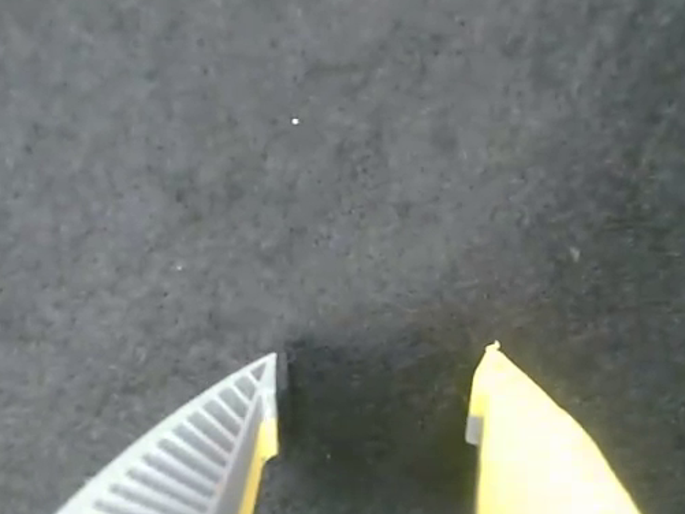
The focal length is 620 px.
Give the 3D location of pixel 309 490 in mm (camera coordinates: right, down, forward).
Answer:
(-7, 50, 131)

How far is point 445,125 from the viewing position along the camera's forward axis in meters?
0.117

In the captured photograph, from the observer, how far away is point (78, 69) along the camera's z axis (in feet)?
0.366

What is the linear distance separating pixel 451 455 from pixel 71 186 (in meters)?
0.093

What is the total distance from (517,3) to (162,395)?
10.0cm

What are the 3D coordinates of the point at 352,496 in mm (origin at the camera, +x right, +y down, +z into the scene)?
(2, 51, 132)

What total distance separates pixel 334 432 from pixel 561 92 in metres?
0.079

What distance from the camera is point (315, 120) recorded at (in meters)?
0.116

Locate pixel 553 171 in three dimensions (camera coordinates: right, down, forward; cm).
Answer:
(4.0, -1.6, 12.0)

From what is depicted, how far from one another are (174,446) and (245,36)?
0.071 meters

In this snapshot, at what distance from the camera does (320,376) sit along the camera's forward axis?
4.96 inches

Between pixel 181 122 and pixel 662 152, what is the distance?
90 mm

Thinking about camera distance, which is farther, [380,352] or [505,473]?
[380,352]

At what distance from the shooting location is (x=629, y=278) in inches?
4.93

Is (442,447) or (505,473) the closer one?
(505,473)

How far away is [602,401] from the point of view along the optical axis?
130 millimetres

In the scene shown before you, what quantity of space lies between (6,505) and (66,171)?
0.239 ft

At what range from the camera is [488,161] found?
4.68 inches

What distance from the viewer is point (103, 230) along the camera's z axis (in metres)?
0.118

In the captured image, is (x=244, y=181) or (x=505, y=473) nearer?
(x=505, y=473)

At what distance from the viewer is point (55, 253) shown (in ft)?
0.387
